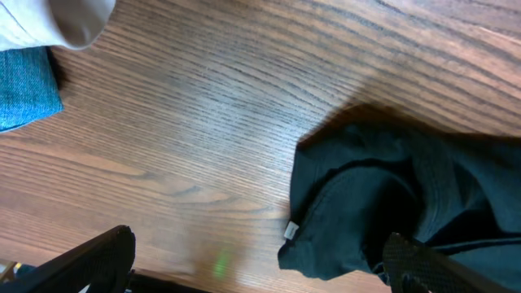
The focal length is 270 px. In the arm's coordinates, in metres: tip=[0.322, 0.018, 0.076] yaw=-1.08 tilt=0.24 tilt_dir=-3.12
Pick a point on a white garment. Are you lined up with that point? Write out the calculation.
White garment: at (41, 23)
Where the gripper would land: (275, 117)
Offset right in the picture ≈ -0.084 m
Offset up in the picture ≈ 0.061 m
Picture right, in the arm's axes = (cos(yaw), sin(yaw)) = (cos(-1.08), sin(-1.08)) = (0.471, -0.882)
Picture up, in the arm's axes = (-sin(yaw), cos(yaw)) = (0.882, 0.471)
Move = offset right × picture right + offset up × picture up = -0.084 × (0.471, -0.882) + 0.061 × (0.882, 0.471) = (0.014, 0.103) m
Goal = tip + move = (0.322, 0.018) + (0.014, 0.103) = (0.336, 0.121) m
Distance to move = √(0.014² + 0.103²) = 0.104 m
Lined up (within 0.02 m)? 0.104 ≥ 0.02, so no
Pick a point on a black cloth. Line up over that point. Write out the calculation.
Black cloth: at (386, 179)
Where the gripper would land: (275, 117)
Offset right in the picture ≈ 0.070 m
Offset up in the picture ≈ -0.031 m
Picture right, in the arm's axes = (cos(yaw), sin(yaw)) = (cos(-1.08), sin(-1.08)) = (0.471, -0.882)
Picture up, in the arm's axes = (-sin(yaw), cos(yaw)) = (0.882, 0.471)
Move = offset right × picture right + offset up × picture up = 0.070 × (0.471, -0.882) + (-0.031) × (0.882, 0.471) = (0.006, -0.076) m
Goal = tip + move = (0.322, 0.018) + (0.006, -0.076) = (0.328, -0.058) m
Distance to move = √(0.006² + (-0.076)²) = 0.076 m
Already lined up (within 0.02 m)? 0.076 ≥ 0.02, so no
